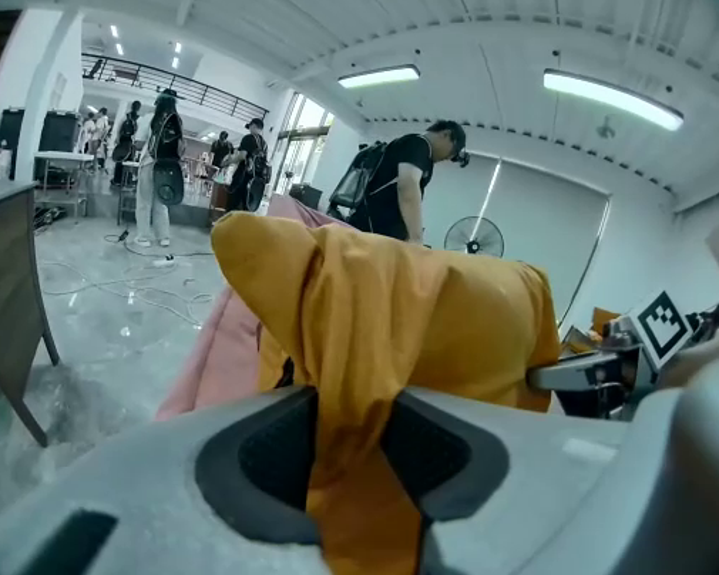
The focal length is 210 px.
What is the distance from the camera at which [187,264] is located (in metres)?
1.728

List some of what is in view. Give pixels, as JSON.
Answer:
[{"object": "orange pillow", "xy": [395, 303]}]

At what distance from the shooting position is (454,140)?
992mm

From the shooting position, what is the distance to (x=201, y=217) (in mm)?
2764

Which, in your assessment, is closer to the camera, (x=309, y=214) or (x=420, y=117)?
(x=309, y=214)

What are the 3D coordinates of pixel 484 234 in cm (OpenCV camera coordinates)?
(169.6, -70.9, 263.0)

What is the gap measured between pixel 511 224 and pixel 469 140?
5.174 feet

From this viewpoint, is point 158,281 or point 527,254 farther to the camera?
point 527,254

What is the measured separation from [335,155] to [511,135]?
363.6 cm

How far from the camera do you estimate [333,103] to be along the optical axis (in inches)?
129.70

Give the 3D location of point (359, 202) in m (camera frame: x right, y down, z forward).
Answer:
(0.002, -0.427, 1.032)

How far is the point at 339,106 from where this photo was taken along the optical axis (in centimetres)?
340.2

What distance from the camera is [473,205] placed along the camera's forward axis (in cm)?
319.7

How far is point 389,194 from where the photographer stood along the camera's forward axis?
0.982m

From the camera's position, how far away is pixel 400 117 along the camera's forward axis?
341.6cm

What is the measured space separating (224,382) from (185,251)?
242.9 centimetres

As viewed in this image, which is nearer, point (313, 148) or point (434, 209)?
point (434, 209)

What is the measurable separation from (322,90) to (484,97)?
8.992ft
